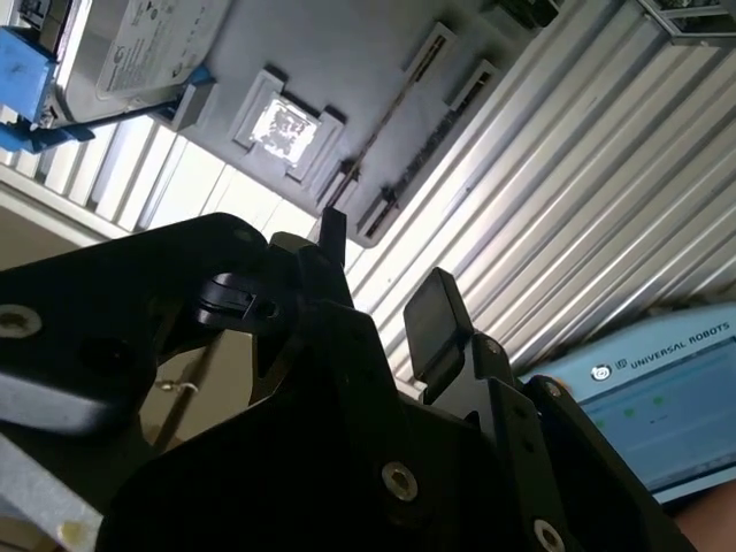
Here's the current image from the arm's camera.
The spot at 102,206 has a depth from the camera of 0.358 metres.
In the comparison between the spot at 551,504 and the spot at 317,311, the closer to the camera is the spot at 551,504.
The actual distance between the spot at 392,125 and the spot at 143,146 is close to 0.185 metres.
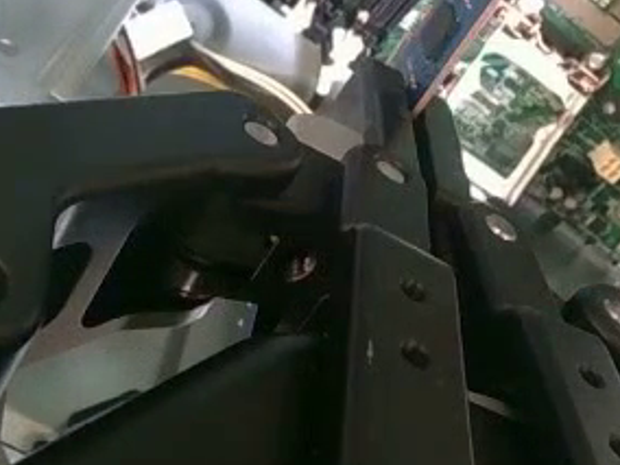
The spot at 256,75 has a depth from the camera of 0.335 metres.
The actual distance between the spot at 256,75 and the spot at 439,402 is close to 0.270 metres.
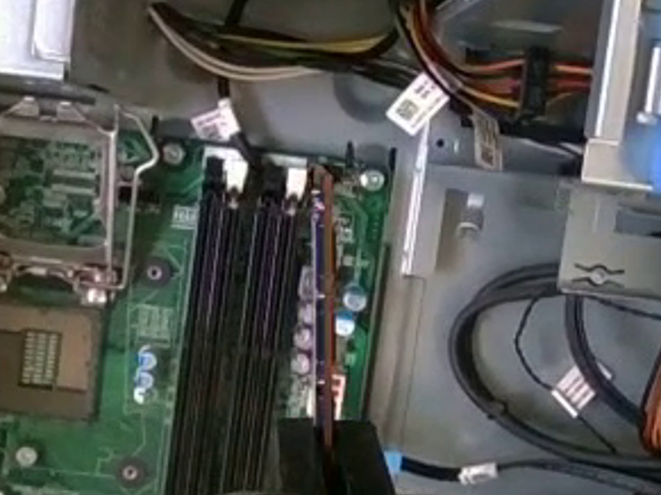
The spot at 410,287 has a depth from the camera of 0.346 metres.
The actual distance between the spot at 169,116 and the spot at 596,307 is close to 0.178 metres.
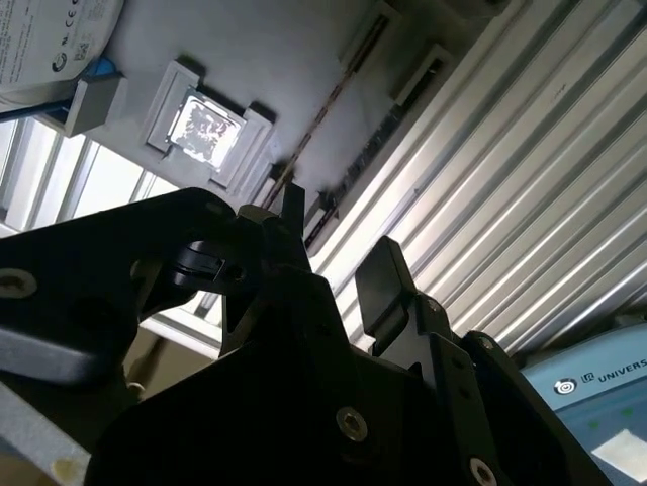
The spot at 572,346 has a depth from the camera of 0.308 metres.
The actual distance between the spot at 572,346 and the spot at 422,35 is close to 0.255 metres.
